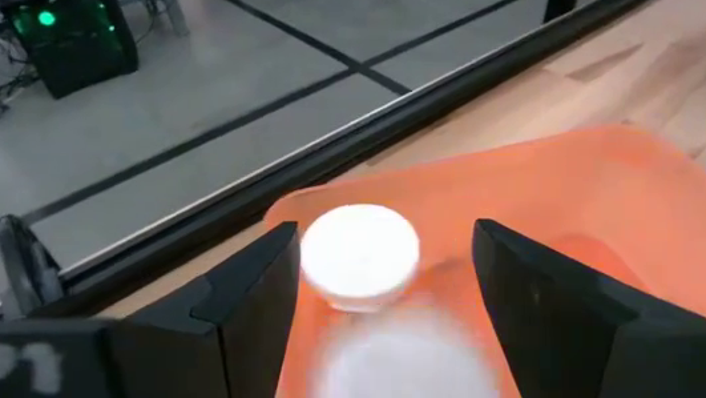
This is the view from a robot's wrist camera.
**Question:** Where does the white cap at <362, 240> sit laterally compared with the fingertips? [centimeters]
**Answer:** Left by 0.6 centimetres.

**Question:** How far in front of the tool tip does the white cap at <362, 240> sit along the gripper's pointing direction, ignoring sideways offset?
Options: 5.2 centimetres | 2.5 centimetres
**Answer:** 5.2 centimetres

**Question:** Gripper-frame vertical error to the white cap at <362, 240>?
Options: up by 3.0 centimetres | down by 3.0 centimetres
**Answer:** down by 3.0 centimetres

